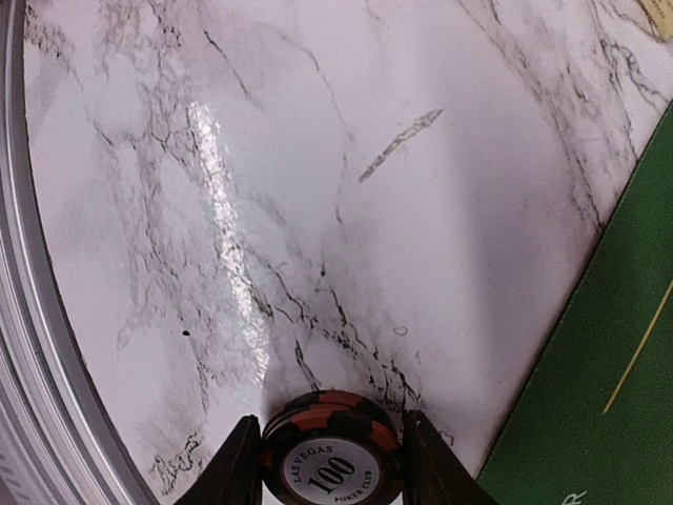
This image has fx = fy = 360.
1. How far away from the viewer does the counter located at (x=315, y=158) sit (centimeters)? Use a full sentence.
Measured from the camera, the counter located at (x=315, y=158) is 9.1 centimeters away.
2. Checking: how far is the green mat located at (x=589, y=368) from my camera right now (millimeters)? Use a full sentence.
The range from the camera to the green mat located at (x=589, y=368) is 89 millimeters.
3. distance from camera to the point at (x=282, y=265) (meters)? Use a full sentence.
The distance between the lens and the point at (x=282, y=265) is 0.095 meters.
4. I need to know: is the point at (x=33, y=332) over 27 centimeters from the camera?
no
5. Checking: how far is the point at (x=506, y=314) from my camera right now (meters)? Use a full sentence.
The z-distance from the camera to the point at (x=506, y=314) is 0.091 meters.
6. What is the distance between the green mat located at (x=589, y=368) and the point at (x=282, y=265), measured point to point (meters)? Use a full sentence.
In the real scene, the green mat located at (x=589, y=368) and the point at (x=282, y=265) are separated by 0.100 meters, point to point.
